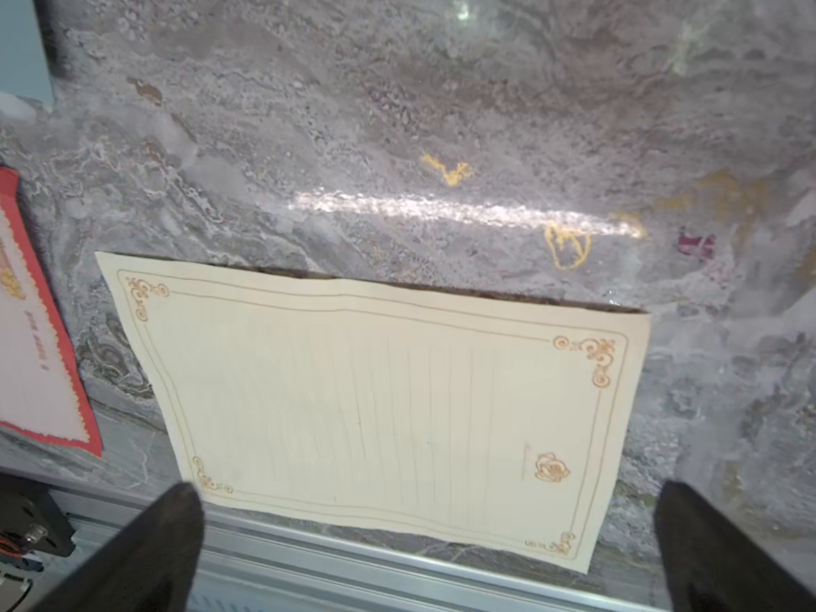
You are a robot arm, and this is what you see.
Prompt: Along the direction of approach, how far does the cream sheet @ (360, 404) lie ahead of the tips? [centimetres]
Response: roughly 8.8 cm

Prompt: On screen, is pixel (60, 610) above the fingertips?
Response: no

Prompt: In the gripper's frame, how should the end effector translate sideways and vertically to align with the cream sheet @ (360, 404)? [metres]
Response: left by 0.028 m, then down by 0.058 m

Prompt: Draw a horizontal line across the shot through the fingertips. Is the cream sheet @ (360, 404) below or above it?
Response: above

